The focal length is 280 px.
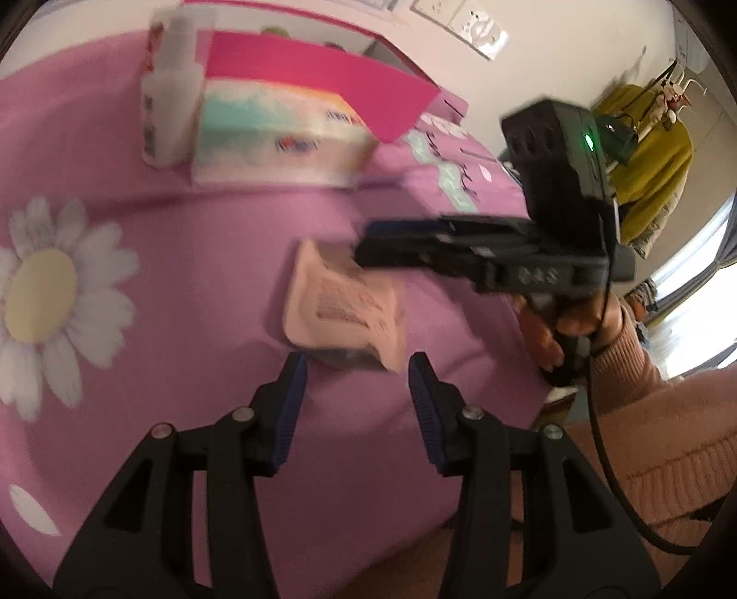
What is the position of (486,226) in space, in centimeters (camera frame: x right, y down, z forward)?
(9.0, -4.4, 18.0)

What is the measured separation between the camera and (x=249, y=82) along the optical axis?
0.16 metres

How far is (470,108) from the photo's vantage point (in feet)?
1.82

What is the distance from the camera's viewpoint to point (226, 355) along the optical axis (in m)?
0.12

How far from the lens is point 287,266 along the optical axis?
0.16m

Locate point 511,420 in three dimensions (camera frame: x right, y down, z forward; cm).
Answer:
(11.8, 10.0, 17.7)

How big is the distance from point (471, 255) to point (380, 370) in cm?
8.0

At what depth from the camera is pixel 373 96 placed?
0.757 ft

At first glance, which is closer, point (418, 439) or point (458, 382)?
point (418, 439)

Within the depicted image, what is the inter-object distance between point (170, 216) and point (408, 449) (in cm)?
19.5

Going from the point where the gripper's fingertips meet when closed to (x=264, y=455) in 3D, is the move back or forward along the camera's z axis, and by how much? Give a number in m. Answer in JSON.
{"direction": "back", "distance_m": 0.067}

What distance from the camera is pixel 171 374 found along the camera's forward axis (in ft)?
0.35

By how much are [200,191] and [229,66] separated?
0.347 feet

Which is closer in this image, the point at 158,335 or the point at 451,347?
the point at 158,335

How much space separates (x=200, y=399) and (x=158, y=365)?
2.6 centimetres

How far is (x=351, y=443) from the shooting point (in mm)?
127

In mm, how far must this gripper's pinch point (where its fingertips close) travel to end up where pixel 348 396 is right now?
23

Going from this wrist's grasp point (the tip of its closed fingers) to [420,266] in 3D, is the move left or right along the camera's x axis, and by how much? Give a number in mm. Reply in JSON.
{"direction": "right", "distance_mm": 33}

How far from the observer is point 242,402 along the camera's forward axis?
116 millimetres

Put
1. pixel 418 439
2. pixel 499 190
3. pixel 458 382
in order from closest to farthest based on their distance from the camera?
pixel 418 439
pixel 458 382
pixel 499 190

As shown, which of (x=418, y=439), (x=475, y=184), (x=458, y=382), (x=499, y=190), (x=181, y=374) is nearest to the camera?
(x=181, y=374)

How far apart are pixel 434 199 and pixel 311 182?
14.2cm

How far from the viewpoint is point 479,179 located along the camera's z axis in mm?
369

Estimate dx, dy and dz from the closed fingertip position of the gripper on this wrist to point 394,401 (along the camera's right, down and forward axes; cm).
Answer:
(2.1, 2.8, 1.8)

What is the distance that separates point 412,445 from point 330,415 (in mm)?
50

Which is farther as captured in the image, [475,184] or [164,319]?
[475,184]

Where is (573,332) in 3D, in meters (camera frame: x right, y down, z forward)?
(0.150, 0.030, 0.153)
